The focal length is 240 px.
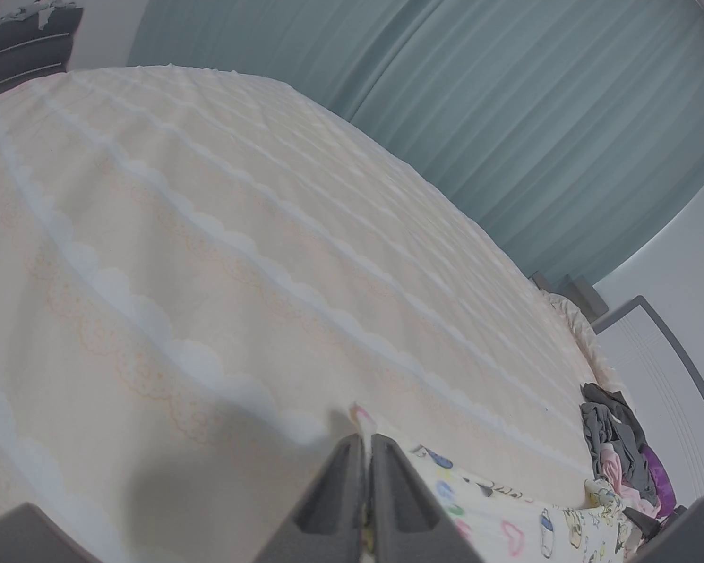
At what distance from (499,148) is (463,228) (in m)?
0.670

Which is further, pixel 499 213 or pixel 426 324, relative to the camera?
pixel 499 213

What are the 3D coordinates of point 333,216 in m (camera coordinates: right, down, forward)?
(-0.019, -0.066, 0.248)

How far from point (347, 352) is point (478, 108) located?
4.114ft

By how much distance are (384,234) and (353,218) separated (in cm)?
4.3

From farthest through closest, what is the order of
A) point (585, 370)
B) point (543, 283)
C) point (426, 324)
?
1. point (543, 283)
2. point (585, 370)
3. point (426, 324)

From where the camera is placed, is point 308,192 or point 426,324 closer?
point 426,324

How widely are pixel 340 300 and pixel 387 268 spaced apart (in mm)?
85

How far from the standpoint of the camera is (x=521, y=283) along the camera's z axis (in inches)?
27.80

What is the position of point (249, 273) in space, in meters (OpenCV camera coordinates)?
(-0.061, -0.005, 0.141)

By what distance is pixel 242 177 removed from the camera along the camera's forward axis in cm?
20.7

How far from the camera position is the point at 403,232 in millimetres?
332

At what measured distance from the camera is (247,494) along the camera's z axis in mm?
67

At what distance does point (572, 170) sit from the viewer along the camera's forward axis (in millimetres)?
893

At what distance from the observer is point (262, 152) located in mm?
267

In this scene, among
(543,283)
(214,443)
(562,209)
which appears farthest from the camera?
(543,283)

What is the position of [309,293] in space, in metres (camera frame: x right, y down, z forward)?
(-0.028, 0.007, 0.158)

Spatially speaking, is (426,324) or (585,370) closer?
(426,324)

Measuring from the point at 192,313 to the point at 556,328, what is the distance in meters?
0.944

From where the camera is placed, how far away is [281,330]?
12.8cm

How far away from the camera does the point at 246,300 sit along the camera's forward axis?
128 mm

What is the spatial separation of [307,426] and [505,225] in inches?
54.06

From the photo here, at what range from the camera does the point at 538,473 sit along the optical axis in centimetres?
15.5
